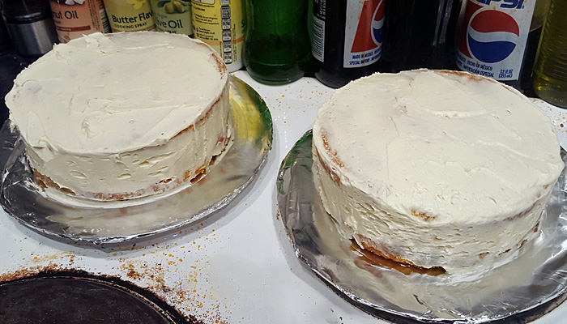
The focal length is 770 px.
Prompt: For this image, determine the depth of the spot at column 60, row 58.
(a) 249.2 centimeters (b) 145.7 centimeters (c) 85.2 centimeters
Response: c

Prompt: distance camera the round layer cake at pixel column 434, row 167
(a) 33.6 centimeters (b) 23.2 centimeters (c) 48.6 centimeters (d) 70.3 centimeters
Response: d

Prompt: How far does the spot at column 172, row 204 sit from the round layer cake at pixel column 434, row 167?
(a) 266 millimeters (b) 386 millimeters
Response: a

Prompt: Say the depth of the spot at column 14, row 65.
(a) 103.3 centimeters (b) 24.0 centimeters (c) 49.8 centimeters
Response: a

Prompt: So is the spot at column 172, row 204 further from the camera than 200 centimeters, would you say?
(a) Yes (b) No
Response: b

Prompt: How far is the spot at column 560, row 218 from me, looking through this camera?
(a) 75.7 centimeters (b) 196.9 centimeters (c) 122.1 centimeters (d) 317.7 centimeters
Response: a

